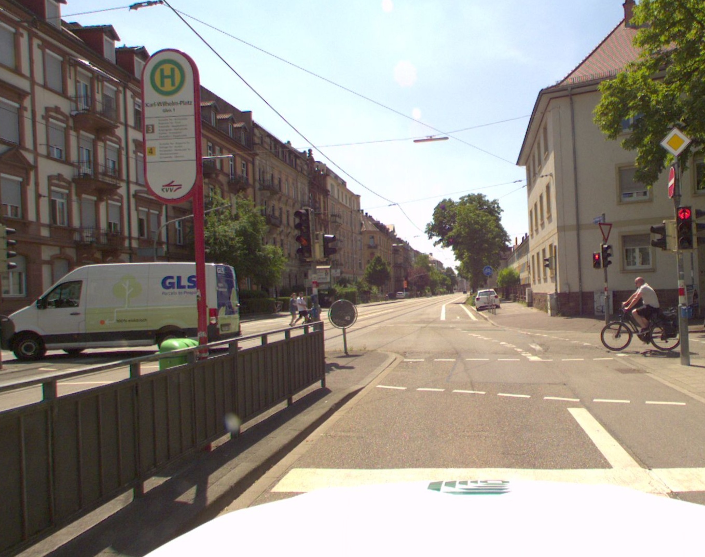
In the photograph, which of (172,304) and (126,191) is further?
(126,191)

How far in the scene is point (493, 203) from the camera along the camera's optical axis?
61.7 meters

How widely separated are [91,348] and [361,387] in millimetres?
10069

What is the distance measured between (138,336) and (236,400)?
1081 cm

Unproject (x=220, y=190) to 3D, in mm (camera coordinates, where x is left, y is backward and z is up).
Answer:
(10956, -48479, 7667)

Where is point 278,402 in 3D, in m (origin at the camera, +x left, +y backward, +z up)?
(0.80, -6.25, -1.45)

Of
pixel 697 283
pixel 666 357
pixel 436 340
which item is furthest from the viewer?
pixel 697 283

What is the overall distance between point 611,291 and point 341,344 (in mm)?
12561

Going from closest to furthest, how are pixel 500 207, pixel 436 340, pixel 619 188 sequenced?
pixel 436 340, pixel 619 188, pixel 500 207

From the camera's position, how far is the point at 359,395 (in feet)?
25.0

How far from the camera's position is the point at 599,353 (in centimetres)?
1082

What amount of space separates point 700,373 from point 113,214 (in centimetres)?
3483

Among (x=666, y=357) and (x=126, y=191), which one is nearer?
(x=666, y=357)

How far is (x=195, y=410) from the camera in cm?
461

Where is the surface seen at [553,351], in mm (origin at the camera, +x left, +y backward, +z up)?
(-4941, -11517, -1767)

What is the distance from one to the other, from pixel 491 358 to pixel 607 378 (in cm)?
318

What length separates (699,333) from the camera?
13792mm

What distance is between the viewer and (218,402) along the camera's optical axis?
498 cm

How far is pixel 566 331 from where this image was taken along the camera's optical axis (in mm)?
17206

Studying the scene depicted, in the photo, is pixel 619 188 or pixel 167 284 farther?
pixel 619 188

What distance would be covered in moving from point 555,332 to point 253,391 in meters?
13.7

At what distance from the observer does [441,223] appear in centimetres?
5950

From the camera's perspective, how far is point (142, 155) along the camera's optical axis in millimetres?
5093
